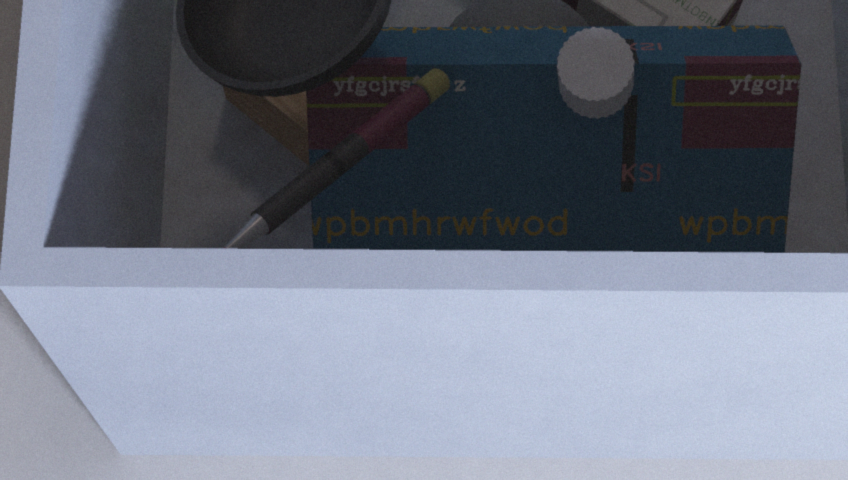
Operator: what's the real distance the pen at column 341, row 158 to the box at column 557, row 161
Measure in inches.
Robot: The straight-line distance between the pen at column 341, row 158 and the box at column 557, row 161 is 3.5 inches.
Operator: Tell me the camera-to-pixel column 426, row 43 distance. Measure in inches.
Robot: The estimated depth of pixel column 426, row 43 from the camera is 26.0 inches.
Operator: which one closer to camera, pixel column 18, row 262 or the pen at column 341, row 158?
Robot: Of pixel column 18, row 262 and the pen at column 341, row 158, the shallower in depth is pixel column 18, row 262.
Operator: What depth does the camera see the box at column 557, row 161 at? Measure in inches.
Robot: The z-distance from the camera to the box at column 557, row 161 is 25.9 inches.
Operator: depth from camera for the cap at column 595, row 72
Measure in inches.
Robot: The cap at column 595, row 72 lies at roughly 24.2 inches from the camera.
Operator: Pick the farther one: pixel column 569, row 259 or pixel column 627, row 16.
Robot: Ranking pixel column 569, row 259 and pixel column 627, row 16 by depth, the farther comes out as pixel column 627, row 16.
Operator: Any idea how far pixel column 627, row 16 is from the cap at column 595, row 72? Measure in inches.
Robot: The distance of pixel column 627, row 16 from the cap at column 595, row 72 is about 4.5 inches.
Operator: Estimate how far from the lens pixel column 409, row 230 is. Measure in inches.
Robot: The depth of pixel column 409, row 230 is 26.4 inches.
